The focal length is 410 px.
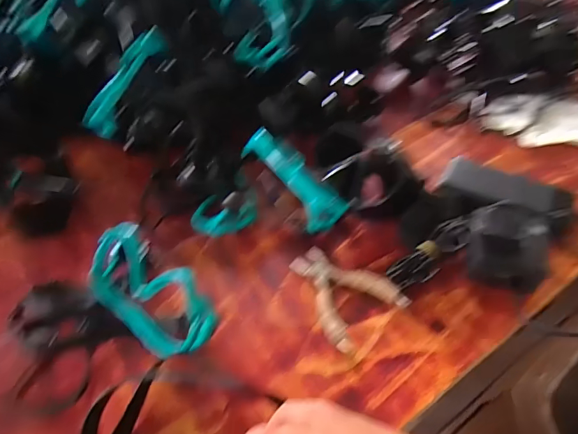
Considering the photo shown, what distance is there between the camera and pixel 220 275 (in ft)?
1.575

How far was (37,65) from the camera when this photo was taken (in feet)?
2.180

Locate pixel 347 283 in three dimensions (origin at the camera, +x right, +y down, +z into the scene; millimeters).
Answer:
(66, 74, 459)

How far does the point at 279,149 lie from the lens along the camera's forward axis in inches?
21.08

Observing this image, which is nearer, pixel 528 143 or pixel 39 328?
pixel 39 328

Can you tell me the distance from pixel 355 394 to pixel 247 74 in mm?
495

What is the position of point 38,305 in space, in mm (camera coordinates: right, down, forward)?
(-274, 97, 446)

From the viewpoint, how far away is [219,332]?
1.399ft

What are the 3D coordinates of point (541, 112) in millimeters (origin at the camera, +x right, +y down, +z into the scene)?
(392, -163, 632)

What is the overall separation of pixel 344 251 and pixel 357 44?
1.512ft

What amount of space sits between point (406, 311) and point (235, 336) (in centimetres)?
18.2

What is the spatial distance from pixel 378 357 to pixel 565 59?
2.107ft

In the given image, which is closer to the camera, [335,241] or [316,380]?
[316,380]

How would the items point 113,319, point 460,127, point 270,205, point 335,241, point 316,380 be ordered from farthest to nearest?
point 460,127 > point 270,205 > point 335,241 > point 113,319 > point 316,380

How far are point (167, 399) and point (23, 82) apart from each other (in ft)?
1.821

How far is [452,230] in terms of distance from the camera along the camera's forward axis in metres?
0.459

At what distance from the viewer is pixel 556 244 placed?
18.55 inches

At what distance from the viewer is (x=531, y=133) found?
0.615 m

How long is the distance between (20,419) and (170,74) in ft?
1.552

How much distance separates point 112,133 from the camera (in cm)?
60.3

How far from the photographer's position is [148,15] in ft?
2.237

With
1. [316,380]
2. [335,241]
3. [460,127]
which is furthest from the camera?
[460,127]

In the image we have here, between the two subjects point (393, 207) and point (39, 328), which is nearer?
point (39, 328)
